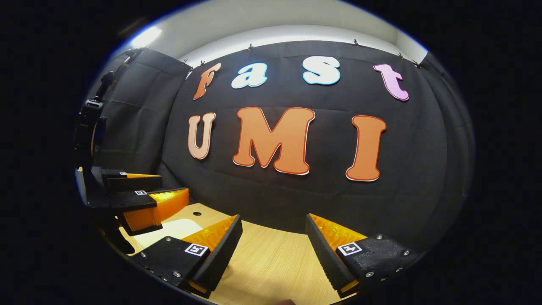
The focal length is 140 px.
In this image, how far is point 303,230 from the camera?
57.9 cm

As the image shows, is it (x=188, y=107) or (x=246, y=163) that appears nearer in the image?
(x=246, y=163)

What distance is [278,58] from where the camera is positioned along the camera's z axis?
22.41 inches

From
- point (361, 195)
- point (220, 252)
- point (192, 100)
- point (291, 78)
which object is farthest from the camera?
point (192, 100)

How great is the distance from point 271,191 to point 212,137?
17.59 inches

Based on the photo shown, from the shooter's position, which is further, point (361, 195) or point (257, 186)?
point (257, 186)

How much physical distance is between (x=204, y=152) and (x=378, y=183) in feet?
2.902

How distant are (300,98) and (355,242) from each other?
1.878ft

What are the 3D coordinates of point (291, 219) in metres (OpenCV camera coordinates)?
(0.085, 0.343, 0.590)

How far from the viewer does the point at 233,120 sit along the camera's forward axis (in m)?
0.636

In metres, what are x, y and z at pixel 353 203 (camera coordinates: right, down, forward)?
(0.342, 0.227, 0.478)

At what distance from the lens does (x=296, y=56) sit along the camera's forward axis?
20.87 inches

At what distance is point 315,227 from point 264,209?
0.568 m

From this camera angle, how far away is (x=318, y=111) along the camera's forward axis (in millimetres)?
496

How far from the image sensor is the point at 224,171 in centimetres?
67.2

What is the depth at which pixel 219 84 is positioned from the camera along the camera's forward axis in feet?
2.310

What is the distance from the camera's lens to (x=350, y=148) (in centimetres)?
46.3

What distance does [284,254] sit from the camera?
0.427m

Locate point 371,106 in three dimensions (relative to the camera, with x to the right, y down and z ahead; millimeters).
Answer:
(399, -233, 415)

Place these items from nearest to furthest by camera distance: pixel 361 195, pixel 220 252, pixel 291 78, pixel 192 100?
pixel 220 252
pixel 361 195
pixel 291 78
pixel 192 100

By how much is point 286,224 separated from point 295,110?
0.604 meters

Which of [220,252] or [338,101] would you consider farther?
[338,101]

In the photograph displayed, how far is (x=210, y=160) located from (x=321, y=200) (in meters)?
0.608
